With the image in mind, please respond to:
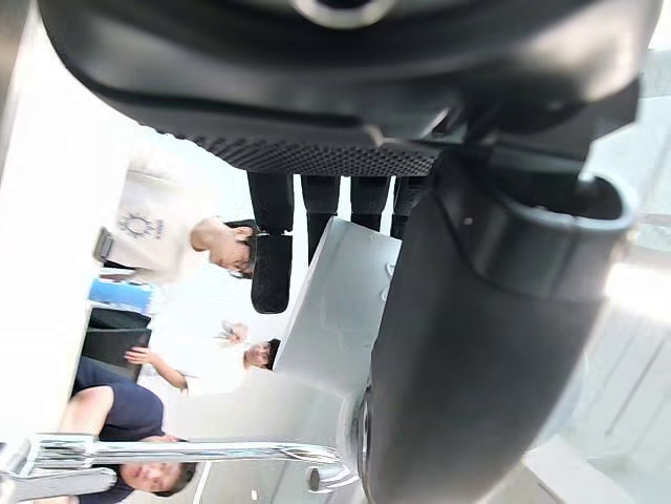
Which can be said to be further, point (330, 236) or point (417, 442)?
point (330, 236)

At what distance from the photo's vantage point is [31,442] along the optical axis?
0.320m

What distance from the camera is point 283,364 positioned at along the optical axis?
0.105m

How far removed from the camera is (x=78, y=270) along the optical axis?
56.5 centimetres

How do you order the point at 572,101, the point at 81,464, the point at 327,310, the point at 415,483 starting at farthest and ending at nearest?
the point at 81,464, the point at 327,310, the point at 415,483, the point at 572,101

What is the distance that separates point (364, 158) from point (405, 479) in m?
0.073

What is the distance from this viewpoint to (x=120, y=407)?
95.5 centimetres

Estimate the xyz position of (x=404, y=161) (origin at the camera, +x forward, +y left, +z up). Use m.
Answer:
(0.077, -0.013, 0.026)

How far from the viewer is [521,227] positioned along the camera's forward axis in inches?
1.68

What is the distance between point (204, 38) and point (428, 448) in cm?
7.6

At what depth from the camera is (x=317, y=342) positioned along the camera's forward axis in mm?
101

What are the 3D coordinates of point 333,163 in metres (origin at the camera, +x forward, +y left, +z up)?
(0.082, 0.004, 0.027)

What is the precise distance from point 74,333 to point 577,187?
87.6cm

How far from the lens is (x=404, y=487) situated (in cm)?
6.9

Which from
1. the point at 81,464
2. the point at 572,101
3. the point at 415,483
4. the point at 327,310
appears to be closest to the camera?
the point at 572,101

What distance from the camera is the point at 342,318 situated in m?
0.100

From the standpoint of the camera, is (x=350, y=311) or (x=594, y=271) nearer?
(x=594, y=271)

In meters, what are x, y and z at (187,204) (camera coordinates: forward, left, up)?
(1.021, 0.534, 0.208)

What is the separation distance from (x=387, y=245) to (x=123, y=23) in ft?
0.282

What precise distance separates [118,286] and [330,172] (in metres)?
0.969

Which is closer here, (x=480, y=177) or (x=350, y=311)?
(x=480, y=177)

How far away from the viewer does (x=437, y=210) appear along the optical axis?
0.052 m

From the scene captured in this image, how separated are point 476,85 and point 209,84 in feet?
0.123
